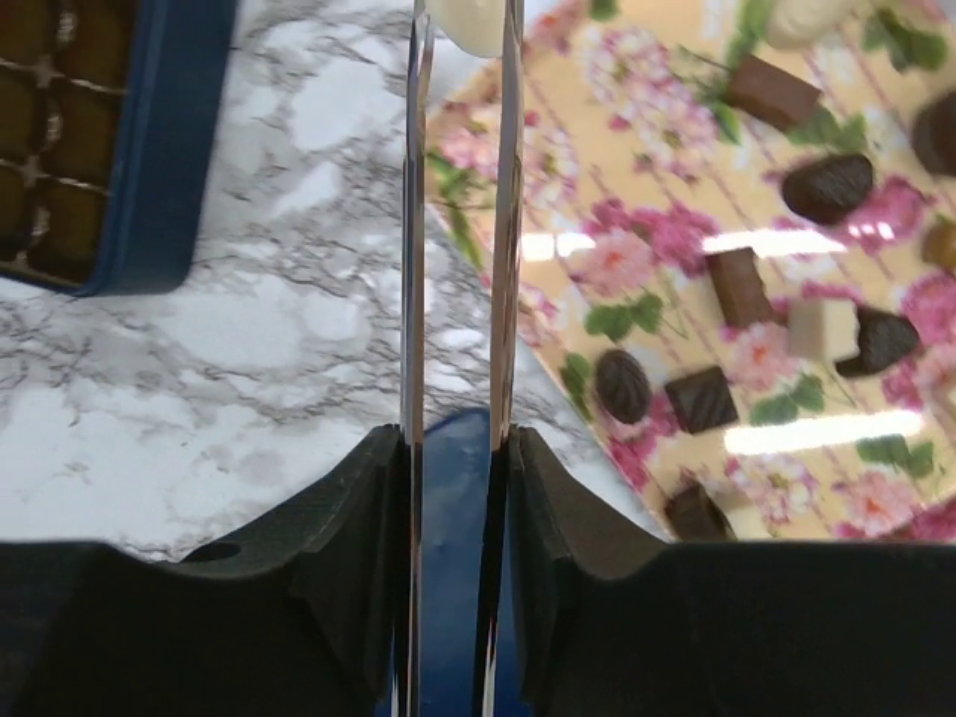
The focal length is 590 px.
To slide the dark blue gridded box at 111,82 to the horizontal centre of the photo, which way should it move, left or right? right
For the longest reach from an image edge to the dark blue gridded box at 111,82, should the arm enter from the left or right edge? right
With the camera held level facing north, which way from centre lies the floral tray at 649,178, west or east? east
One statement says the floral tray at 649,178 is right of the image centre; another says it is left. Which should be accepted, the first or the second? the first
